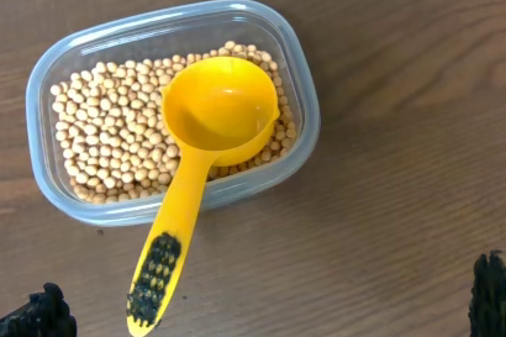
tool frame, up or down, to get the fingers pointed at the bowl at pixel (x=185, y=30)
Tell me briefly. Move the gripper up.
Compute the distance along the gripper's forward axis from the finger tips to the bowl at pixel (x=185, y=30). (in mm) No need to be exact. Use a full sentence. The along-axis distance from the fingertips to the bowl works out to 188mm.
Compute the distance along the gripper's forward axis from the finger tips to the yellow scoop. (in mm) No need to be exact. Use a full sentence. The along-axis distance from the fingertips to the yellow scoop works out to 171mm.
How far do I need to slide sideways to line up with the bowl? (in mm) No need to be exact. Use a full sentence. The left/right displacement of the bowl relative to the tool tip is 45mm to the left.
